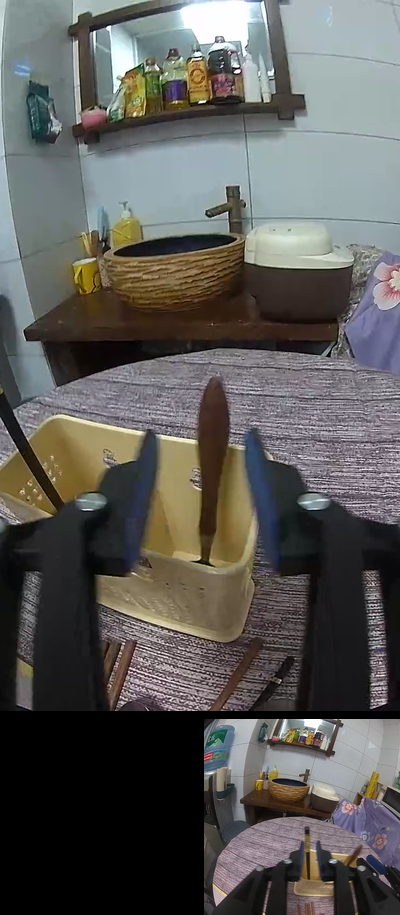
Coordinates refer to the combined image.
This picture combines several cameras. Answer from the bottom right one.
**Question:** So how much further back is the woven basin at (289, 791) than the cloth at (257, 844), then in metres?
**Answer:** 0.336 metres

**Question:** What's the spatial distance between the cloth at (257, 844) and the woven basin at (289, 791) in metres?
**Answer:** 0.459 metres

**Question:** The spot at pixel (283, 762) vs the spot at pixel (337, 807): is the first one nearer the camera? True or false?
**Answer:** false

**Question:** Is the spot at pixel (347, 751) farther from the camera than the spot at pixel (389, 811), or is it the other way around?
**Answer:** the spot at pixel (347, 751)

**Question:** i need the depth for the spot at pixel (265, 840)
Answer in metres.
**Answer:** 0.370 metres

**Question:** Which is farther from the spot the photo was taken from, the spot at pixel (311, 898) or the spot at pixel (254, 781)?
**Answer:** the spot at pixel (254, 781)

**Question:** Estimate how far the spot at pixel (389, 811) lies from the spot at pixel (254, 781) in the physical scene. Answer in metres.
**Answer:** 1.441 metres

